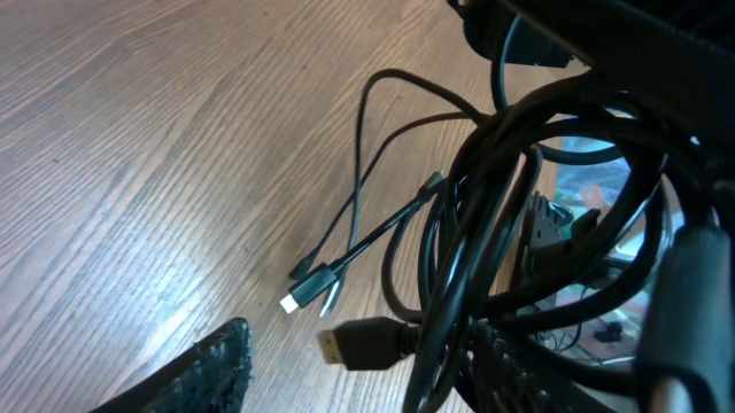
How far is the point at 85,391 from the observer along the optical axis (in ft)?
0.947

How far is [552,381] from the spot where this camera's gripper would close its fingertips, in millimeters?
45

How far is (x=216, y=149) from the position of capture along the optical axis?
0.414m

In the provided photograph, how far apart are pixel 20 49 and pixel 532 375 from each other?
0.496 m

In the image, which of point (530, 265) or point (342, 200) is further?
point (530, 265)

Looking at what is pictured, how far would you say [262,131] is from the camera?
0.450 metres

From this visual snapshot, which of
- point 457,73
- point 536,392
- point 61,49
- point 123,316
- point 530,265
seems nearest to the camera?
point 536,392

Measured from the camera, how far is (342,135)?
0.508 metres

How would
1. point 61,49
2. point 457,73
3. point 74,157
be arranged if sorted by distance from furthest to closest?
point 457,73 > point 61,49 > point 74,157

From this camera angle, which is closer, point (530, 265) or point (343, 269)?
point (343, 269)

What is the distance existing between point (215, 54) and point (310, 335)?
1.160ft

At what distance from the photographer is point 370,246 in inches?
18.33

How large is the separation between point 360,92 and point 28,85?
37.4 centimetres

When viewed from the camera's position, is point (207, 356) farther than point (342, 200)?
No

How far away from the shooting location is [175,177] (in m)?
0.381

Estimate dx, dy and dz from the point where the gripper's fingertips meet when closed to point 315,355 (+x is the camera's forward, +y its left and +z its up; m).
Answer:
(0.289, 0.054, -0.119)

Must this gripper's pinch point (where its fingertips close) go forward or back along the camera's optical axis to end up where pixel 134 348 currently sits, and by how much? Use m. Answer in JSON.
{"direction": "forward", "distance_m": 0.218}

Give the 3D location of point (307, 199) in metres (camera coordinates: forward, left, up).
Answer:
(0.446, 0.073, 0.009)

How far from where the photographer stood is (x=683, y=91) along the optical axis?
6.0cm

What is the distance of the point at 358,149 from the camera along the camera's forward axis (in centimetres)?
51.1

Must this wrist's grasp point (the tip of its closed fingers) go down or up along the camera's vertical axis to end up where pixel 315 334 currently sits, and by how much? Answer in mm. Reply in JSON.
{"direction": "down", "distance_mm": 101}

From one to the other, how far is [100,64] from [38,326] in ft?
0.856

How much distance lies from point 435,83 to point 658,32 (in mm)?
624

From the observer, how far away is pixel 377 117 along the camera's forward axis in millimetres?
552

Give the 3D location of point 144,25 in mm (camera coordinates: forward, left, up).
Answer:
(425, 258, 208)

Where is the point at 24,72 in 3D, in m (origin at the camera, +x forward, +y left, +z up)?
(0.349, 0.324, 0.126)

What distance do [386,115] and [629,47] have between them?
1.669ft
